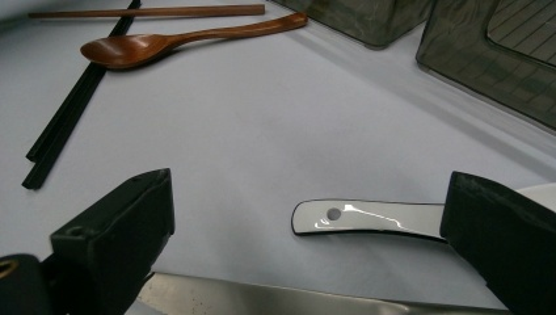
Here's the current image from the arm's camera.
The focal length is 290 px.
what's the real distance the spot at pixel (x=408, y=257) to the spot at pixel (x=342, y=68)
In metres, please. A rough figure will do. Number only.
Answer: 0.13
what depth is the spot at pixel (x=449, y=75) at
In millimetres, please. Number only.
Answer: 177
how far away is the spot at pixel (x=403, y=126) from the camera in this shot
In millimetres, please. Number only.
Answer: 162
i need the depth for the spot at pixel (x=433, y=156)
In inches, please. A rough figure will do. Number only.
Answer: 6
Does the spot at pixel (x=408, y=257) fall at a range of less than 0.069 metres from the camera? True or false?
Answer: false
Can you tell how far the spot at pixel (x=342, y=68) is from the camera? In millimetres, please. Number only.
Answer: 200
